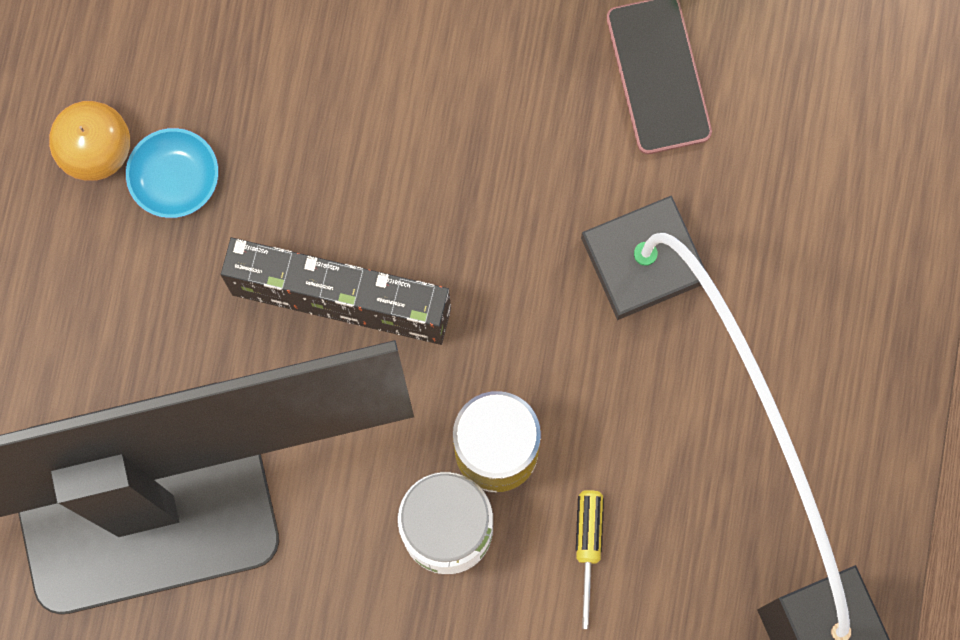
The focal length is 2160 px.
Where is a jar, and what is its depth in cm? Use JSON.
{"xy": [446, 523], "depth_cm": 180.9}
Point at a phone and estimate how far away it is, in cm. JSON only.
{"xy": [658, 75], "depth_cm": 198.3}
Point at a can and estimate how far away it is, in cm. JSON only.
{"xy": [496, 441], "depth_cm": 181.5}
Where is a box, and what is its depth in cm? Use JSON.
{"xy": [336, 291], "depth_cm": 186.3}
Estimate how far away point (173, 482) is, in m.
1.911
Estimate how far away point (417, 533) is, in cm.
180.7
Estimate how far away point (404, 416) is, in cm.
180.3
